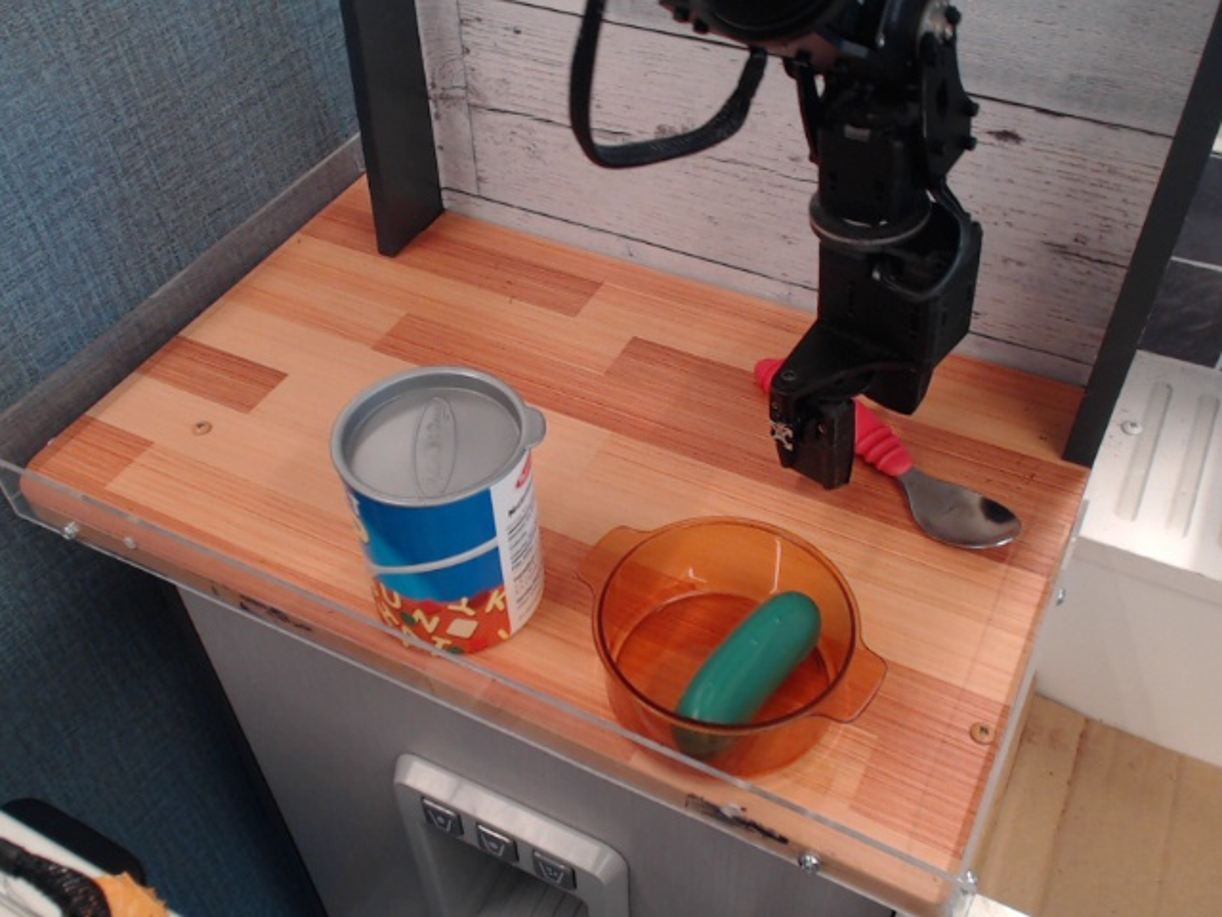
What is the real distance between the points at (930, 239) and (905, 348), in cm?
4.1
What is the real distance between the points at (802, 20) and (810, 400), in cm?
15.7
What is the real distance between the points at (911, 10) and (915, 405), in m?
0.18
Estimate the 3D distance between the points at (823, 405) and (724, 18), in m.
0.16
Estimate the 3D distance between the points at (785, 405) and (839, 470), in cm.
4.2
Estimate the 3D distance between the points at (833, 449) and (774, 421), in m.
0.03
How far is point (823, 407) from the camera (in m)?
0.41
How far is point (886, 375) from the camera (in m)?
0.47
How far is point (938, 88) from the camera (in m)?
0.35
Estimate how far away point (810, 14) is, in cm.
27.8
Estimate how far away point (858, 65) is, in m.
0.32
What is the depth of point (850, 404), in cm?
41.4
